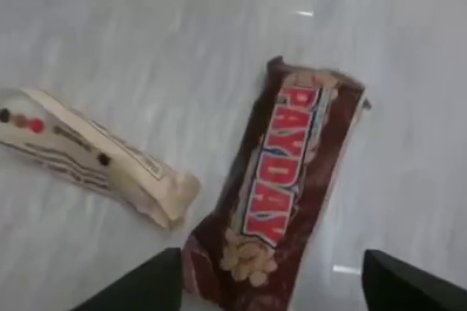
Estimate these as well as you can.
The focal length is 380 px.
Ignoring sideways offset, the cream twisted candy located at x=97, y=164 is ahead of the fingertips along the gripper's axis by 2.6 cm.
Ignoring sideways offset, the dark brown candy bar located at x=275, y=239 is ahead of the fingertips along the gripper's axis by 0.9 cm.
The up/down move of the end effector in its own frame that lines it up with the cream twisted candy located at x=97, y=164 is 2.3 cm up.
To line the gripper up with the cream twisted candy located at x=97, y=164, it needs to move 5.7 cm left.
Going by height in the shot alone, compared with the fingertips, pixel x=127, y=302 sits lower.
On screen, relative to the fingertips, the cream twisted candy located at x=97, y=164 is higher.
